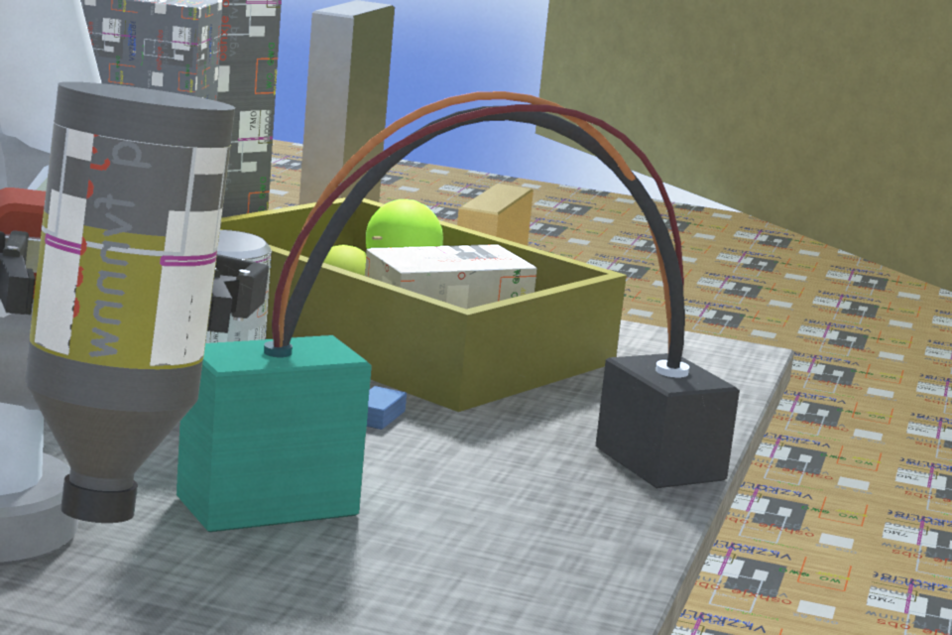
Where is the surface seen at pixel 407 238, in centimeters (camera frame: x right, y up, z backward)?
(-5.7, 6.5, -150.3)

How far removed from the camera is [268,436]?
1.096 metres

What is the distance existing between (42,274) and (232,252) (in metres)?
0.529

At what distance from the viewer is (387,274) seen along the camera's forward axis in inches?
56.30

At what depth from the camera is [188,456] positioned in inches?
44.04

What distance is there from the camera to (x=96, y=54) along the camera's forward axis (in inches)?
51.39

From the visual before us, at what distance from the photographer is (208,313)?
29.38 inches

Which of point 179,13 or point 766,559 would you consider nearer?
point 179,13

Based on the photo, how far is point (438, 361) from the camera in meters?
1.352

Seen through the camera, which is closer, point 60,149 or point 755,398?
point 60,149

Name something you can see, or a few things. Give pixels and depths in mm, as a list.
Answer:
- bottle [124, 280]: 707 mm

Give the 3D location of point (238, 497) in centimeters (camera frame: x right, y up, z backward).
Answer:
(-14.2, -10.8, -109.9)

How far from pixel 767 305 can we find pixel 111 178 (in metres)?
4.274

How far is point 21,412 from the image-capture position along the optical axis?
102.9 cm

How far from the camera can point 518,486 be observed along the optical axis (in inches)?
47.92

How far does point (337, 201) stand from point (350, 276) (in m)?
0.243

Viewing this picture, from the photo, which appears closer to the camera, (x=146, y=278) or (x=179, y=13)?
(x=146, y=278)

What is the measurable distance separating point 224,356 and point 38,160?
18.9cm
